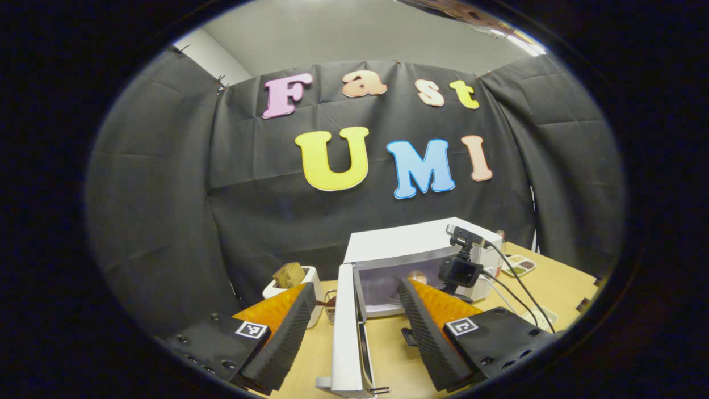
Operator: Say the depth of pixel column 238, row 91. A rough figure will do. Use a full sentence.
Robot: Measured from the camera, pixel column 238, row 91 is 77 centimetres away.
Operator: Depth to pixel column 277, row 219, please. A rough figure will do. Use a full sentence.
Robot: Pixel column 277, row 219 appears at a camera distance of 75 centimetres.
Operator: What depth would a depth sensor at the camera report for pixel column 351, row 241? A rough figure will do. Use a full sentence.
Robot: The camera sees pixel column 351, row 241 at a depth of 59 centimetres.
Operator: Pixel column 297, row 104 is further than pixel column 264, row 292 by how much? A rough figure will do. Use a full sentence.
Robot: Along the optical axis, pixel column 297, row 104 is offset behind pixel column 264, row 292 by 41 centimetres.
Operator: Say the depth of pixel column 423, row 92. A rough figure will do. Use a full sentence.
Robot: Pixel column 423, row 92 is at a depth of 87 centimetres.
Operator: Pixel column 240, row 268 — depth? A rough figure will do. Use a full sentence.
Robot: From the viewpoint of this photo, pixel column 240, row 268 is 71 centimetres away.
